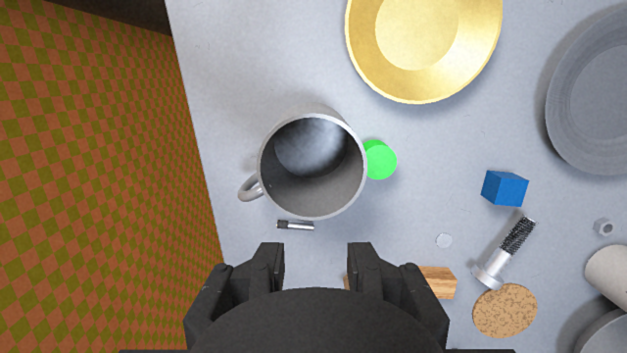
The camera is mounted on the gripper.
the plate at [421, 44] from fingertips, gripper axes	4.4 inches to the right, 4.1 inches up, 9.4 inches forward
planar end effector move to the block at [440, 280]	6.0 inches to the right, 6.5 inches down
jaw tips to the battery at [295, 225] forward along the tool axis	8.8 inches
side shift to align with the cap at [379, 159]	2.7 inches to the right
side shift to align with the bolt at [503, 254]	8.8 inches to the right
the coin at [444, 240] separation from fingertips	12.3 inches
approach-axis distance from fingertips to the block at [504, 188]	8.2 inches
